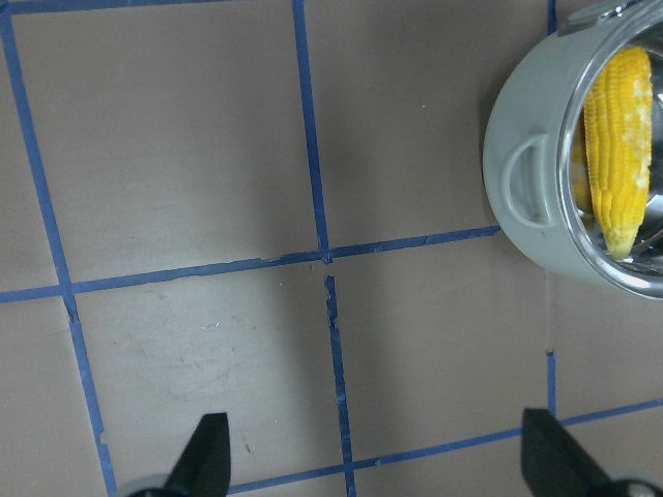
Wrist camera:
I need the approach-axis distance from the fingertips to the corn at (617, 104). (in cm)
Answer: 25.4
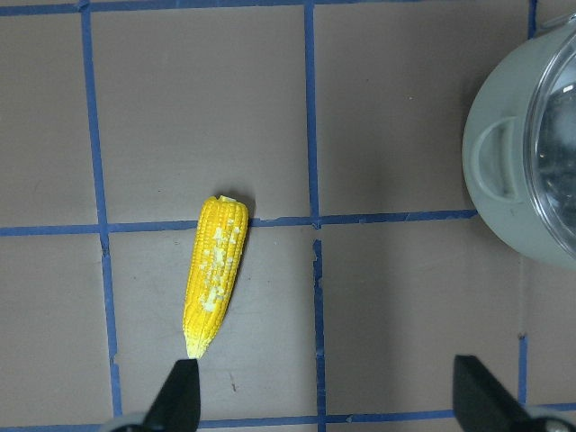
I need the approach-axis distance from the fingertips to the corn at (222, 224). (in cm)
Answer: 26.7
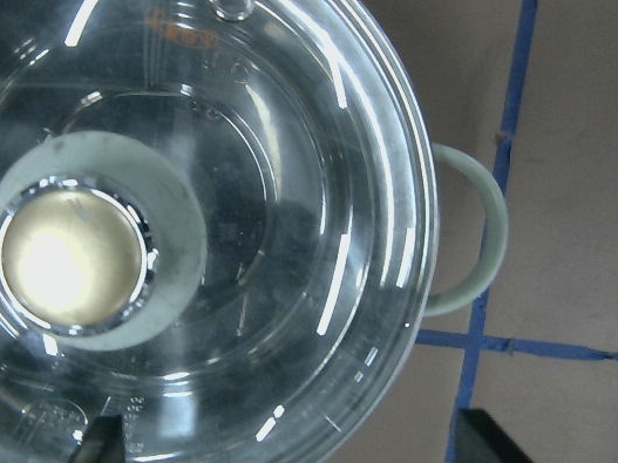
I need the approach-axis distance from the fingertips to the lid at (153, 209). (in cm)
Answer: 1.2
